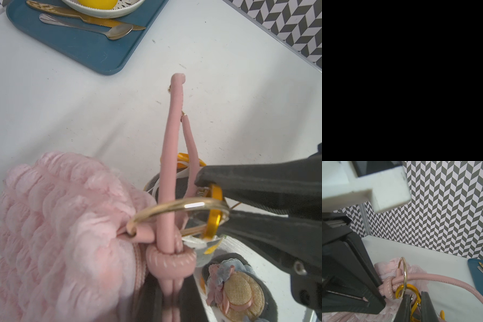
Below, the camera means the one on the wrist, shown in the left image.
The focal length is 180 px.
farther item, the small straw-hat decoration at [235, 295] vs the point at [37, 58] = The point at [37, 58].
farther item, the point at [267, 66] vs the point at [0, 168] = The point at [267, 66].
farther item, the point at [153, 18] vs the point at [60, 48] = The point at [153, 18].
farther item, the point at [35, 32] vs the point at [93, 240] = The point at [35, 32].
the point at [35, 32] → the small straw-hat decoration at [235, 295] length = 47.9cm.
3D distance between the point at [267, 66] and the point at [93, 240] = 49.4cm.
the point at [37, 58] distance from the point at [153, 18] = 24.1cm.
